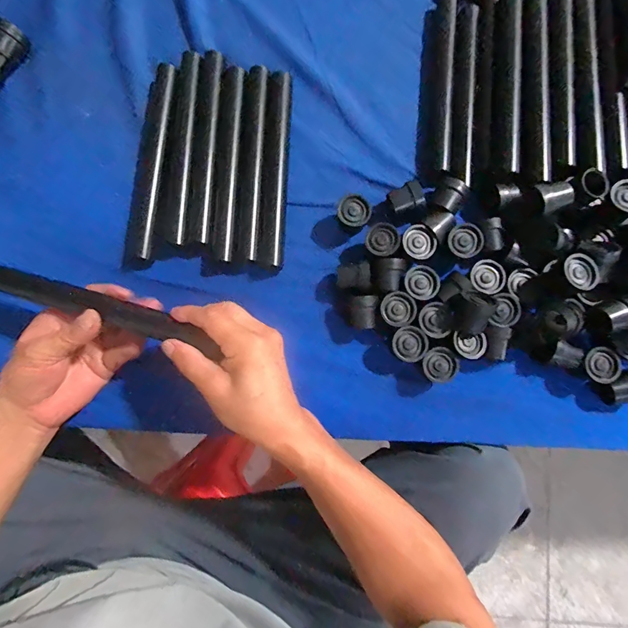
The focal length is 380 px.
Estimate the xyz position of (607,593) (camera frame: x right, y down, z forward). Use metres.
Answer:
(0.755, 0.719, 0.939)

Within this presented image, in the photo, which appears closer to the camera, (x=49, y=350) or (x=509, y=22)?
(x=49, y=350)

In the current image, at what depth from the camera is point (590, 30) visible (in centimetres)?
39.9

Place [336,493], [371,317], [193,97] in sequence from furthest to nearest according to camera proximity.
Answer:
[193,97] → [371,317] → [336,493]

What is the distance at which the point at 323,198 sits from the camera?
1.381 feet

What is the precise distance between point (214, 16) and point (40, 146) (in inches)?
10.13

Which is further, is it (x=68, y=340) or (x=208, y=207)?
(x=208, y=207)

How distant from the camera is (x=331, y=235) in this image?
417 millimetres

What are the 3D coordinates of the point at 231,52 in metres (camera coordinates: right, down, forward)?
(-0.092, -0.293, 0.432)

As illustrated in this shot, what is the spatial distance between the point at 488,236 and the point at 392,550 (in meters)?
0.306

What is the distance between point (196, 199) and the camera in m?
0.407

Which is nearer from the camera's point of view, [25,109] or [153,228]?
[153,228]

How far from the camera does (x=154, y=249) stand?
0.405 meters

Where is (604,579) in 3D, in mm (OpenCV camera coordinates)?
(736, 672, 926)

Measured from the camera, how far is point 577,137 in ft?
1.271

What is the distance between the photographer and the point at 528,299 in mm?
376

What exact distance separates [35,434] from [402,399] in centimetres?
34.6

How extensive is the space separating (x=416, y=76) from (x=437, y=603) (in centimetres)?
52.5

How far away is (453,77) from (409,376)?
334mm

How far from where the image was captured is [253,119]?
41.7 cm

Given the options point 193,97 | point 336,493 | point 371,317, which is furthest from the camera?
point 193,97

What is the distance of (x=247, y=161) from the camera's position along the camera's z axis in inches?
16.16

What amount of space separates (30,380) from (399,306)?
1.101 feet
